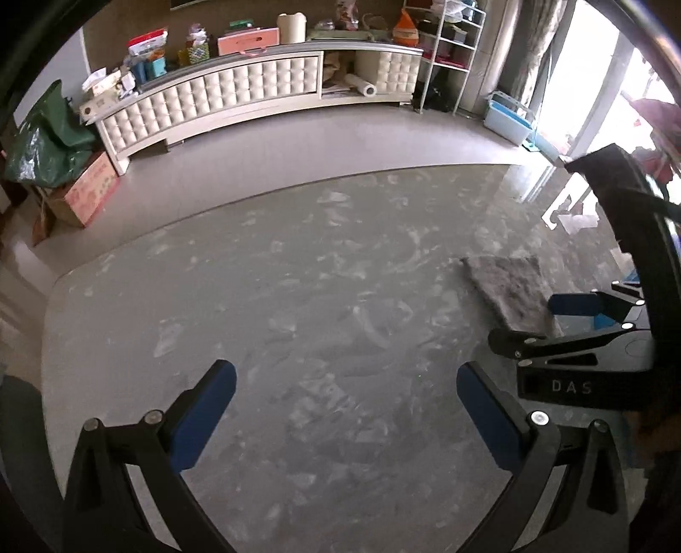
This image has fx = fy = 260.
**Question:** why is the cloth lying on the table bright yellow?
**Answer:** it isn't yellow, the cloth on the table is grey.

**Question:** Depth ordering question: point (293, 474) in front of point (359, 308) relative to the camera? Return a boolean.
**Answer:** True

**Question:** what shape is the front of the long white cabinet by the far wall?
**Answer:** a long, gentle curve

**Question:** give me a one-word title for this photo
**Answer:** gripper

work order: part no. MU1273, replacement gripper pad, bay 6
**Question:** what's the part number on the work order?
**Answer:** the part number is MU1273.

